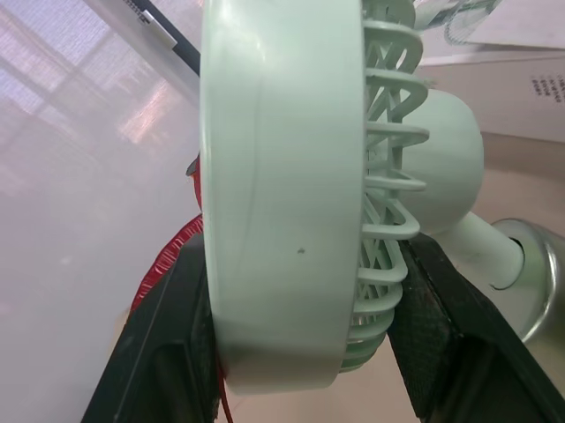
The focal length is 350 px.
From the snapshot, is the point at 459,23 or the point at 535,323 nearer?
the point at 535,323

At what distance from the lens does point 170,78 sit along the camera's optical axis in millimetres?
710

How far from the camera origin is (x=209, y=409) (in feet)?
0.204

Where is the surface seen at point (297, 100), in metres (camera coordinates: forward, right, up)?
(0.056, 0.002, 0.018)

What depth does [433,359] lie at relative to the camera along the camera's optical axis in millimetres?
62

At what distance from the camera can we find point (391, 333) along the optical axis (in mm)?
79

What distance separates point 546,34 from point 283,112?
263mm

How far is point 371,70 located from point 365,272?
0.037m

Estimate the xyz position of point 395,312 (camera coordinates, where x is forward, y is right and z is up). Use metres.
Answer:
(0.076, 0.025, -0.022)

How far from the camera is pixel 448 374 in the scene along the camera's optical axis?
0.060 m

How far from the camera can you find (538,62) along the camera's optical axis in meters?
0.235

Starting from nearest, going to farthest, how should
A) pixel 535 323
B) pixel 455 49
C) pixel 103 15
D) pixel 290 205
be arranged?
pixel 290 205 → pixel 535 323 → pixel 455 49 → pixel 103 15

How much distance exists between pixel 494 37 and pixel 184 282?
11.50 inches

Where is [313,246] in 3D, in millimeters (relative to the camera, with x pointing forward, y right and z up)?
(57, 5, -6)

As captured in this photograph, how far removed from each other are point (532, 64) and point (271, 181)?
273mm

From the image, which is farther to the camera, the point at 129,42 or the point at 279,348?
the point at 129,42

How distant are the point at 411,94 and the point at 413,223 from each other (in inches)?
1.02

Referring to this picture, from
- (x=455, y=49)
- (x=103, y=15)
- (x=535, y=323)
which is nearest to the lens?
(x=535, y=323)

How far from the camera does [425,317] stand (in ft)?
0.211

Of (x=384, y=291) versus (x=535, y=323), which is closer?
(x=384, y=291)

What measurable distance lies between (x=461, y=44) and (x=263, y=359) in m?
0.330

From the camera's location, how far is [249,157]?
0.055 meters

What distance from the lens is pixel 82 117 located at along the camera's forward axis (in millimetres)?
679
